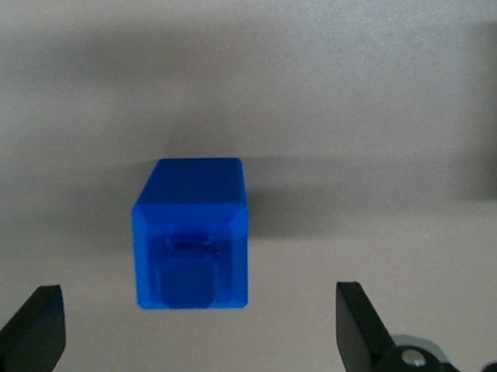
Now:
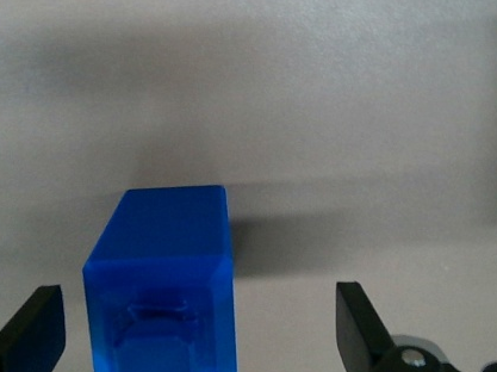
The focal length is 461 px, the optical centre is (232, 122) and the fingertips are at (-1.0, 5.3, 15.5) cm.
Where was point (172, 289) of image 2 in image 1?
[200, 228]
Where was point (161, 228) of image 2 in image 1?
[191, 186]
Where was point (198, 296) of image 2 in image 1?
[220, 233]
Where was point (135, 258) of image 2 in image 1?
[172, 204]
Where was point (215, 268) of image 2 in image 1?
[233, 214]
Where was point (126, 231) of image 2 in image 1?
[163, 187]
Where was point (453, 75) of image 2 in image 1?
[436, 72]
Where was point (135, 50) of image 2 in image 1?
[170, 43]
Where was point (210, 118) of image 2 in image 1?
[231, 101]
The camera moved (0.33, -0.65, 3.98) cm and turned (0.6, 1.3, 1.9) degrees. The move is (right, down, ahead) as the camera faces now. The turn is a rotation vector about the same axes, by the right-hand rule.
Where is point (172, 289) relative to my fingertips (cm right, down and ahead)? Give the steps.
Match in image 1: (200, 228)
Lens distortion: small
Without the rotation = (200, 228) rotated by (-0.6, -1.3, -1.9) degrees = (193, 234)
Shift in y = 234 − 289 = -55 px
Pixels from centre = 234 − 122 = 112 px
Depth = (focal length × move down − pixels from centre × move ahead) ÷ shift = (461 × (-0.65) − 112 × 3.98) ÷ (-55) = (-299.65 − 445.76) ÷ (-55) = -745.41 ÷ (-55) = 13.6 cm
Right of the camera = (x − centre x) × depth ÷ focal length = (172 − 232) × 13.6 ÷ 461 = -1.8 cm
Down from the camera = (y − centre y) × depth ÷ focal length = (289 − 122) × 13.6 ÷ 461 = 4.9 cm
From the fingertips = (right, down, depth) − fingertips = (-1.8, 4.9, 13.6) − (-1.0, 5.3, 15.5) = (-0.8, -0.4, -1.9) cm
Would the fingertips close on that exact spot? yes
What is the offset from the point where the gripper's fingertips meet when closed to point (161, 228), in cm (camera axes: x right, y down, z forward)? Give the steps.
Match in image 1: (191, 186)
Lens distortion: small
Without the rotation = (191, 186) rotated by (-0.6, -1.3, -1.9) degrees = (183, 193)
Shift in y = 193 − 228 = -35 px
Pixels from centre = 193 − 122 = 71 px
Depth = (focal length × move down − pixels from centre × move ahead) ÷ shift = (461 × (-0.65) − 71 × 3.98) ÷ (-35) = (-299.65 − 282.58) ÷ (-35) = -582.23 ÷ (-35) = 16.6 cm
Right of the camera = (x − centre x) × depth ÷ focal length = (161 − 232) × 16.6 ÷ 461 = -2.6 cm
Down from the camera = (y − centre y) × depth ÷ focal length = (228 − 122) × 16.6 ÷ 461 = 3.8 cm
From the fingertips = (right, down, depth) − fingertips = (-2.6, 3.8, 16.6) − (-1.0, 5.3, 15.5) = (-1.6, -1.5, 1.1) cm
Would the fingertips close on that exact spot? maybe
